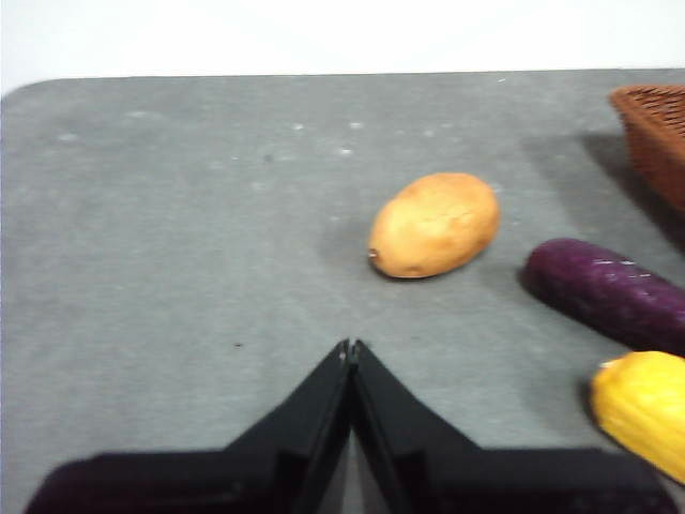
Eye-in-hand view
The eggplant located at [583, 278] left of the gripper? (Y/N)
N
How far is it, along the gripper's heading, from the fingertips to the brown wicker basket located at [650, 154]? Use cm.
about 28.2 centimeters
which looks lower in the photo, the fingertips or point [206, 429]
point [206, 429]
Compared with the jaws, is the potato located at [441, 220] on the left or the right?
right
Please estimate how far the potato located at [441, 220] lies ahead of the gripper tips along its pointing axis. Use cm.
about 16.6 centimeters
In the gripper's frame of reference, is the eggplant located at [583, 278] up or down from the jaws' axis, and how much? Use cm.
3.6 centimeters down
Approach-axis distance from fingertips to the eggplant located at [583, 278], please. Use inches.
about 5.5 inches
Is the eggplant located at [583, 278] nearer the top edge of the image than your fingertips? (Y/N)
Y
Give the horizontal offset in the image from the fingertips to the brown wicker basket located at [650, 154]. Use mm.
241 millimeters to the right
